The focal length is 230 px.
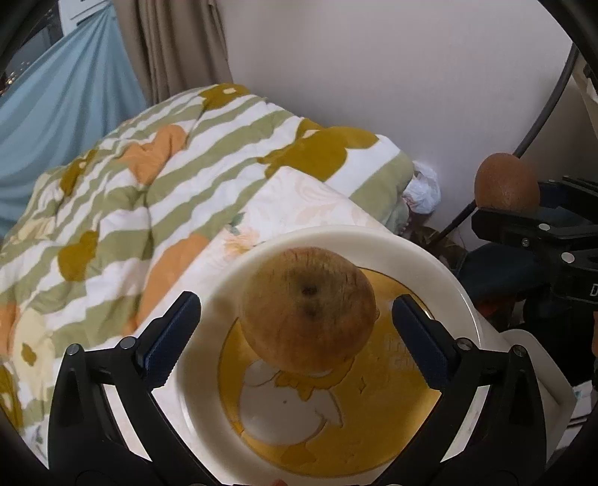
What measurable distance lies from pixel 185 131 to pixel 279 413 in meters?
0.703

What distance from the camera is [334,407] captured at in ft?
0.376

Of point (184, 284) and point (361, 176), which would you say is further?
point (361, 176)

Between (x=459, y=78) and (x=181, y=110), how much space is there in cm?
82.7

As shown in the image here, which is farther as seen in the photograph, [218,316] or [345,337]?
[218,316]

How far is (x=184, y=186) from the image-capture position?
49.5 centimetres

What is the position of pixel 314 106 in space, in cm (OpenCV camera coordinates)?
(6.2, -43.7, 74.3)

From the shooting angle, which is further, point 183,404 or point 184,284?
point 184,284

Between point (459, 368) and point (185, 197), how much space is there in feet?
1.751

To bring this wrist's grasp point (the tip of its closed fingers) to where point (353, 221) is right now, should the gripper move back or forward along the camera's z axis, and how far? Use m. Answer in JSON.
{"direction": "forward", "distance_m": 0.055}

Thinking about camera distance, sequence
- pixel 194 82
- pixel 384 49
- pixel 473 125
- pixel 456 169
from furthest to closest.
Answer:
pixel 194 82 > pixel 456 169 > pixel 384 49 > pixel 473 125

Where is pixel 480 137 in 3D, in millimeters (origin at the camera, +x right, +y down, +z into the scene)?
(446, -221, 397)

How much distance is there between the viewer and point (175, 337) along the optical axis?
7.7cm

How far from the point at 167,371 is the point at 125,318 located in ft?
1.093

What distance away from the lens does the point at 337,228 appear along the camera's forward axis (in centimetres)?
15.6

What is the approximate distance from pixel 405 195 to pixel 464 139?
0.771 feet

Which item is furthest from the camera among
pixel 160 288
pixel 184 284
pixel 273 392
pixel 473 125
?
pixel 473 125

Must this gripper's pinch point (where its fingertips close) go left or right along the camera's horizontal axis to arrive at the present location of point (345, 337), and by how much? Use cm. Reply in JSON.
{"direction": "right", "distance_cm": 2.1}

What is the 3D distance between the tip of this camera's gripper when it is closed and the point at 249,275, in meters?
0.035

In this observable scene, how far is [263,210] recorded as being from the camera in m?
0.202

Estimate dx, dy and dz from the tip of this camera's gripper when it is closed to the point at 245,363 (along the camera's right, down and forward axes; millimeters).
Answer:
(-35, 55, 2)

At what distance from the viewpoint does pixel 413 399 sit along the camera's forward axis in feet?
0.364

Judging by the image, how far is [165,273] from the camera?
0.330m

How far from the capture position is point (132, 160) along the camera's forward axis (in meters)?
0.483

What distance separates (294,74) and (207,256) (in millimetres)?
767

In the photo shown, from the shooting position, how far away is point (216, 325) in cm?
13.4

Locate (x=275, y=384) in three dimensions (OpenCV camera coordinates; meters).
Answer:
(-0.014, 0.101, 0.125)
